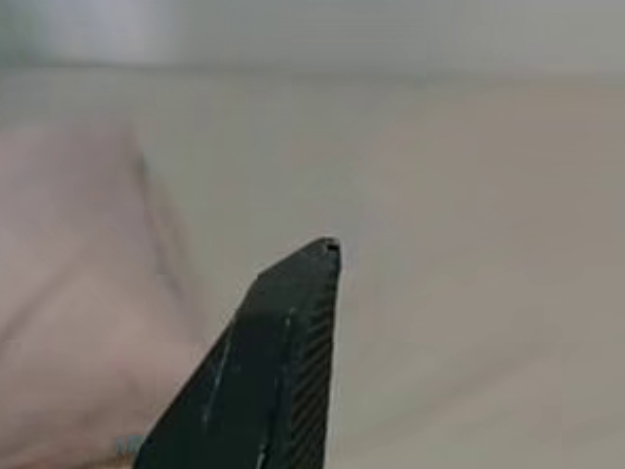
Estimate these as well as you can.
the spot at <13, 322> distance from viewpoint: 581 mm
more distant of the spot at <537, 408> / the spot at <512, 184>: the spot at <512, 184>
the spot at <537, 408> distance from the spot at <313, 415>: 544 mm
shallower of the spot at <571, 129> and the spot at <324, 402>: the spot at <324, 402>
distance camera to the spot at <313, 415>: 90 mm
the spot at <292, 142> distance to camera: 945 mm
